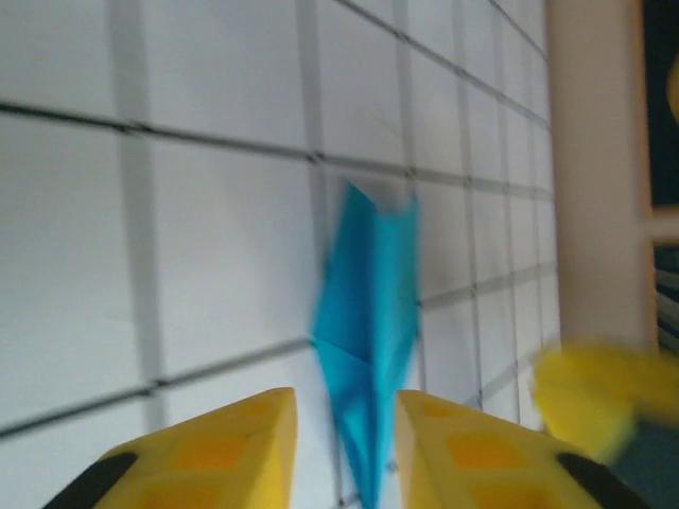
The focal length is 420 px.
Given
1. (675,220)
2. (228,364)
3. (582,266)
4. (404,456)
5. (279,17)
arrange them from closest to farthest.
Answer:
(404,456)
(228,364)
(279,17)
(675,220)
(582,266)

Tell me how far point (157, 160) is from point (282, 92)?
8.2 centimetres

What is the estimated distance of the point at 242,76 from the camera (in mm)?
198

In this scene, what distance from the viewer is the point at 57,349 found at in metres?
0.138

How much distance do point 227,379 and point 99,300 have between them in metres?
0.066

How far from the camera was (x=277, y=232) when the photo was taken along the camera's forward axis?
211mm

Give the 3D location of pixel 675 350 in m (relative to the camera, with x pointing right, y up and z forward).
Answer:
(0.467, -0.129, 0.575)

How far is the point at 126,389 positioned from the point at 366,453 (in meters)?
0.143

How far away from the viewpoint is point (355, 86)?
0.263m

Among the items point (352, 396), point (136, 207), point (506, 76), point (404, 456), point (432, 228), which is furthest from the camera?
point (506, 76)

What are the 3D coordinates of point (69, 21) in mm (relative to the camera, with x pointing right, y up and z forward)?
(-92, 81, 143)

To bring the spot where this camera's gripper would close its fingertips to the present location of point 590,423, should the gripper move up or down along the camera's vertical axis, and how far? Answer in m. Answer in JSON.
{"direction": "down", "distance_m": 0.029}

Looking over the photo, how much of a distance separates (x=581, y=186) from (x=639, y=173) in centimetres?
7.2

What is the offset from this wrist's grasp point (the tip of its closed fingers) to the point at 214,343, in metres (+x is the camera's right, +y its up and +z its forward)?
(-0.055, -0.003, 0.089)

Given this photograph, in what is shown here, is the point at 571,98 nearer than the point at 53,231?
No

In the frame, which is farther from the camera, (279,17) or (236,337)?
(279,17)

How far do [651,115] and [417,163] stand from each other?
480mm

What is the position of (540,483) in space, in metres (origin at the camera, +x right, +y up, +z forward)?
(0.028, -0.032, 0.058)

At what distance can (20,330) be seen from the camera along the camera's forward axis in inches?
5.13

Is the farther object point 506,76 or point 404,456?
point 506,76

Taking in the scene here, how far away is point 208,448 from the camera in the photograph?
7.2 centimetres

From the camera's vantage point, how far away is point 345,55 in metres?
0.256

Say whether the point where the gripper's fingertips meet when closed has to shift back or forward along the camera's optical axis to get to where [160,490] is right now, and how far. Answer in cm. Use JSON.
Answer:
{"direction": "back", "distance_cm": 3.5}

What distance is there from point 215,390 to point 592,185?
64.5cm

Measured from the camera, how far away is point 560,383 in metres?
0.170

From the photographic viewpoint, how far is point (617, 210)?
1.992ft

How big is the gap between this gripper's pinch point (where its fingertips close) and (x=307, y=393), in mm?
137
